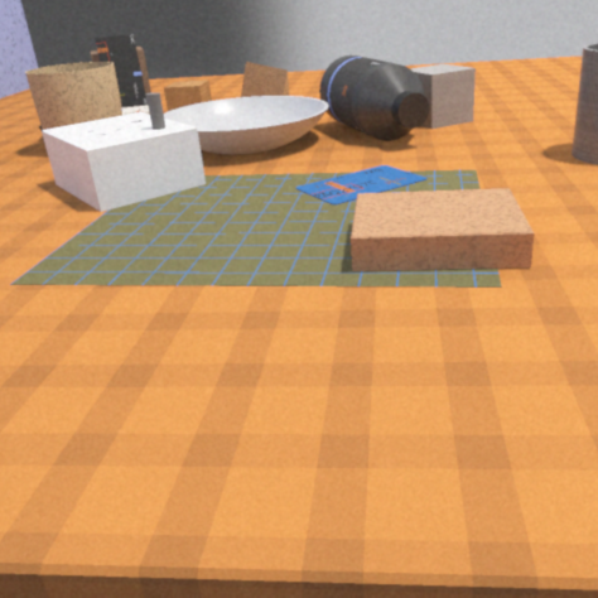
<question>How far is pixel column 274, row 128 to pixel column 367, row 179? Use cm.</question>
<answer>10.9 cm</answer>
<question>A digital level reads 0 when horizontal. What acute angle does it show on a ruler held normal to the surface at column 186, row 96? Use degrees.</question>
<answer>0 deg</answer>
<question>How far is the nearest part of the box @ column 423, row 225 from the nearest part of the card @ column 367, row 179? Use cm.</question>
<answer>4.2 cm</answer>
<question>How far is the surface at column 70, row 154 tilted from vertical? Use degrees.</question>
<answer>0 deg</answer>
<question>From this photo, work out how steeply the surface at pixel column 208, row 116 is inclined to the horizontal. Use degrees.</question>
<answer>43 deg</answer>
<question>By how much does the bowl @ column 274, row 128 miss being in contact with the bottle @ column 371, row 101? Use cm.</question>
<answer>0.6 cm</answer>
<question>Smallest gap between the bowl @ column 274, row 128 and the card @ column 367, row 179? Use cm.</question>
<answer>8.3 cm</answer>
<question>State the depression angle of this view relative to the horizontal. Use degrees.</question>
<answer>27 deg</answer>
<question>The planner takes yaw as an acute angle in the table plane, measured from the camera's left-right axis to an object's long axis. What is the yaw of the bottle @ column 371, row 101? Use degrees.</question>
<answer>71 deg</answer>
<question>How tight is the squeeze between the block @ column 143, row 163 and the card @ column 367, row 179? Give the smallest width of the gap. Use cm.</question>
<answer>7.8 cm</answer>
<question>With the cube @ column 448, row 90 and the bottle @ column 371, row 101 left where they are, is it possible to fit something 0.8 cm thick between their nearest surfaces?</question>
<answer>yes</answer>
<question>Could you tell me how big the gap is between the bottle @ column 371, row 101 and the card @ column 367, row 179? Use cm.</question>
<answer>5.1 cm</answer>
